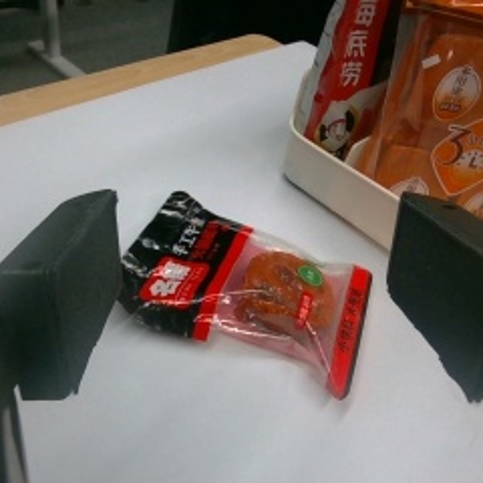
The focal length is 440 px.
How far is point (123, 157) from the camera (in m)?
0.361
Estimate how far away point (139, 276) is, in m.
0.264
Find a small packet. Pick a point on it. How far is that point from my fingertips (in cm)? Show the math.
Where the fingertips would meet: pixel (248, 222), depth ≈ 10.8 cm
Small packet: pixel (216, 276), depth ≈ 26.9 cm
Forward = object depth − fingertip depth = 26.9 − 10.8 = 16.1 cm
Right of the fingertips ≈ -1.3 cm
Down from the fingertips ≈ 2.6 cm
Straight-line distance = √(forward² + right² + down²) = √(16.1² + (-1.3)² + 2.6²) = 16.4 cm
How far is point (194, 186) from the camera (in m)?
0.354
